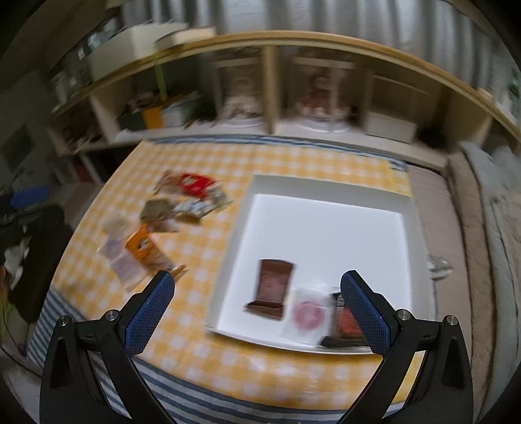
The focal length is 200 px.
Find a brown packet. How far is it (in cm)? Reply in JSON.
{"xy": [272, 288], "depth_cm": 27.2}
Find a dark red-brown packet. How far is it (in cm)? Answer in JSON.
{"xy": [345, 326], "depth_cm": 21.0}
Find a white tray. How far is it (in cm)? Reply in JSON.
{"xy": [326, 185], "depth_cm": 34.6}
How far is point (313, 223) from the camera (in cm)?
34.4
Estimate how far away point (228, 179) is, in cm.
42.4
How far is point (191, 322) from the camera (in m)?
0.254
